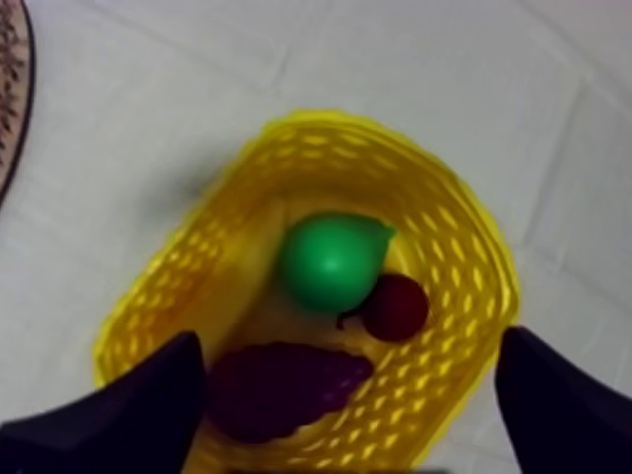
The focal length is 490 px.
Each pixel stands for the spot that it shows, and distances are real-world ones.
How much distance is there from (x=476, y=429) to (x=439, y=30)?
1.045 feet

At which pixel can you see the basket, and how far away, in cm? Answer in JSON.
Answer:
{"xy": [310, 125], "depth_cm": 23.6}

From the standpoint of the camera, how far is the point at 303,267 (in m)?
0.284

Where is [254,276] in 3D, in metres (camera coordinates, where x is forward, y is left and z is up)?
(0.317, 0.040, -0.026)

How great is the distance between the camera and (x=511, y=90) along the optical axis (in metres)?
0.365

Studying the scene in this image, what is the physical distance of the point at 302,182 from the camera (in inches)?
11.58

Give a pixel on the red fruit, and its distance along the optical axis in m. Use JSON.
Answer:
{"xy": [396, 308], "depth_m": 0.307}

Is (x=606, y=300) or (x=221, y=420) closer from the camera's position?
(x=221, y=420)

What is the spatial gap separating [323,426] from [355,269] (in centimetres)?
11.1

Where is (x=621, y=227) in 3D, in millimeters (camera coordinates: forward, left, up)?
(379, -273, 9)

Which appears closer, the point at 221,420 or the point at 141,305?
the point at 141,305

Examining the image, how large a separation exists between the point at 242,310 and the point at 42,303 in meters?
0.145

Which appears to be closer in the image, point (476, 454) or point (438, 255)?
point (438, 255)

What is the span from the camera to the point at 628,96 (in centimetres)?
38.1

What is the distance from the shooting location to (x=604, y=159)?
14.89 inches

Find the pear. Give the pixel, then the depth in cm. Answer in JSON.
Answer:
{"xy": [331, 259], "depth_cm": 27.9}

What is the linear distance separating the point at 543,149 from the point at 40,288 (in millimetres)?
399

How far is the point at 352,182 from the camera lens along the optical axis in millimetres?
291

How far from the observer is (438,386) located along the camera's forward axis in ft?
0.903

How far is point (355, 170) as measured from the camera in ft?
0.913
